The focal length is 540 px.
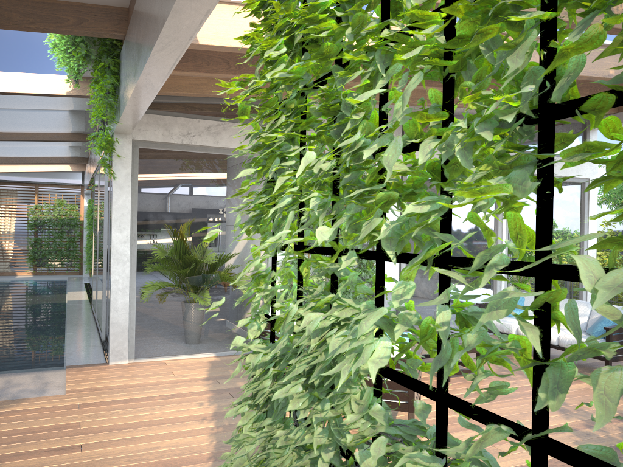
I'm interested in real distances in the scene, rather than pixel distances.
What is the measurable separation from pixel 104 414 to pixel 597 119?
15.8 feet

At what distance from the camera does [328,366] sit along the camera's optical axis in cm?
119

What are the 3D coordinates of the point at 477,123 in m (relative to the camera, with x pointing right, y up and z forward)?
(0.22, 0.14, 0.70)

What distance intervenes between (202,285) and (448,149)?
6.24 m

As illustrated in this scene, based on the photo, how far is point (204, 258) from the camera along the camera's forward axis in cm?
680

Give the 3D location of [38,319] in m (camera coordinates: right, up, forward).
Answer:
(-4.97, -1.56, 9.80)

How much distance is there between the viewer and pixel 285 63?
1.30 metres

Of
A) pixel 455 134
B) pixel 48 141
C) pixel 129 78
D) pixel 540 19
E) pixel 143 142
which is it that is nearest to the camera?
pixel 540 19

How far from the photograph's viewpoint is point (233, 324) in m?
6.97

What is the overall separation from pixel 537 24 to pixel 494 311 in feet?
1.25

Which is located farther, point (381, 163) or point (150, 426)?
point (150, 426)

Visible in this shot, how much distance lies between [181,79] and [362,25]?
547 cm

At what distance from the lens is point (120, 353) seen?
250 inches

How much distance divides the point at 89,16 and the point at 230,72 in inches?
54.1

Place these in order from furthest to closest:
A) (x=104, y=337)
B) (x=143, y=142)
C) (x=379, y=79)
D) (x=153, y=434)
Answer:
1. (x=104, y=337)
2. (x=143, y=142)
3. (x=153, y=434)
4. (x=379, y=79)

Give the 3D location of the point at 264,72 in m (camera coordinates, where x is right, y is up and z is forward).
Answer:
(-0.11, 0.39, 1.30)

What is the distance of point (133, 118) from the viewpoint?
5.44 m

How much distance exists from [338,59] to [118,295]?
5721 mm

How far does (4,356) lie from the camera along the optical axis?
6.96 meters

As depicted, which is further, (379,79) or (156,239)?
(156,239)

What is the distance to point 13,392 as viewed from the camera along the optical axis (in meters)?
5.19

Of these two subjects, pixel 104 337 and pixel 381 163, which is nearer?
pixel 381 163

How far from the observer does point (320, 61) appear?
3.93 ft
